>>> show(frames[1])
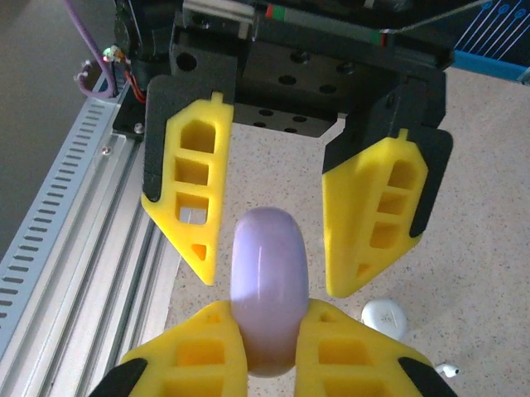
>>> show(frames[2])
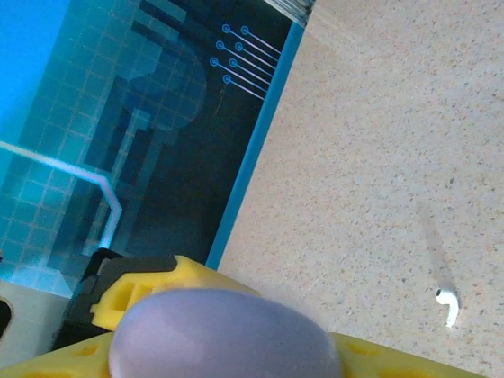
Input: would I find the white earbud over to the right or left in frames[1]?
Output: right
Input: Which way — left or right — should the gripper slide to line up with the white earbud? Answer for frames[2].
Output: right
